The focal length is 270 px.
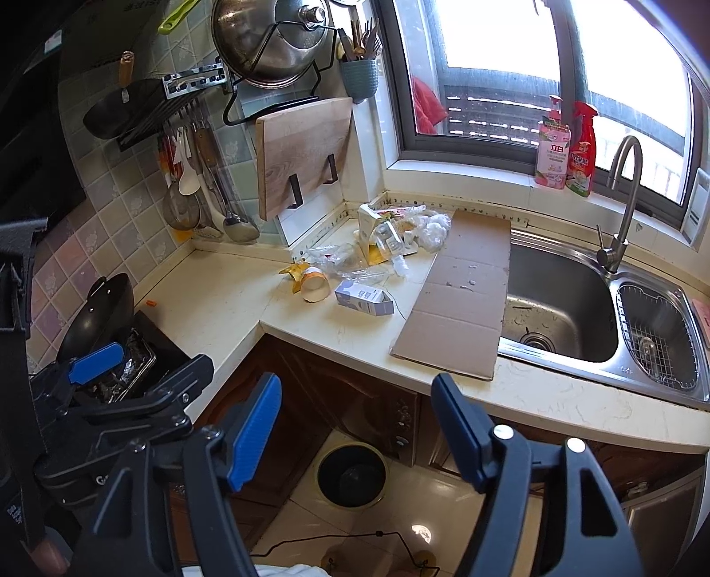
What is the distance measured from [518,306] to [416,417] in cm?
46.2

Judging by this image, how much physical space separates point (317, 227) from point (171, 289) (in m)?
0.508

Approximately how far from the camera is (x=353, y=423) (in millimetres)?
806

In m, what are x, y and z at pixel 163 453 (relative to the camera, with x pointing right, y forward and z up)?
(-0.067, 0.067, -0.052)

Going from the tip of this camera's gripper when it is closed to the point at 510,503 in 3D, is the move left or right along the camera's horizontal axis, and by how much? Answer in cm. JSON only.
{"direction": "right", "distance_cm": 3.9}

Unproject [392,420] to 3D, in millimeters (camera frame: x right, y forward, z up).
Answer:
(82, 568, -258)

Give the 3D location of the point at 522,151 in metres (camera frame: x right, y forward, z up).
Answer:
(0.512, 0.621, 0.471)

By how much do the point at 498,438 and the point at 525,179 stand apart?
31.63 inches

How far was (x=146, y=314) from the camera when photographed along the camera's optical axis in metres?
0.651

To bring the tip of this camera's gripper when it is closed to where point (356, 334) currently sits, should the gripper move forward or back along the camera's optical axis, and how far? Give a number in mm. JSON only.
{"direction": "forward", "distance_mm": 341}

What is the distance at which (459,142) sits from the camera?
2.343 feet

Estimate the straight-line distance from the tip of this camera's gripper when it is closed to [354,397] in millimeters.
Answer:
498

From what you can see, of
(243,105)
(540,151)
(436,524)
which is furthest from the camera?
(436,524)

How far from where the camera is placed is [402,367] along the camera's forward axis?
0.407 metres

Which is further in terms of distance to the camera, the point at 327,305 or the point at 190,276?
the point at 190,276

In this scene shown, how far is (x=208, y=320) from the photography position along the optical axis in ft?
1.882

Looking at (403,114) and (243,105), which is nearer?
(243,105)

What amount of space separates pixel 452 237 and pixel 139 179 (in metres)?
0.978

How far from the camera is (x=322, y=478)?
30.97 inches

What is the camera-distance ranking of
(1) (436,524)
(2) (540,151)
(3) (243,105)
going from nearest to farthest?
(3) (243,105)
(2) (540,151)
(1) (436,524)

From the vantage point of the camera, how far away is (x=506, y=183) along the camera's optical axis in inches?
23.94

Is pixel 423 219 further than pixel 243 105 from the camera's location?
Yes

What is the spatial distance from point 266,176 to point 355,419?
671 mm

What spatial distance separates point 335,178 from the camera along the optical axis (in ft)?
2.142

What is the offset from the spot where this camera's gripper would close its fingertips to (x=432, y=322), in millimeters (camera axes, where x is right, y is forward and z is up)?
(130, 320, 7)

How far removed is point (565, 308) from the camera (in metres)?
0.614

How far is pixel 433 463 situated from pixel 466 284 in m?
0.642
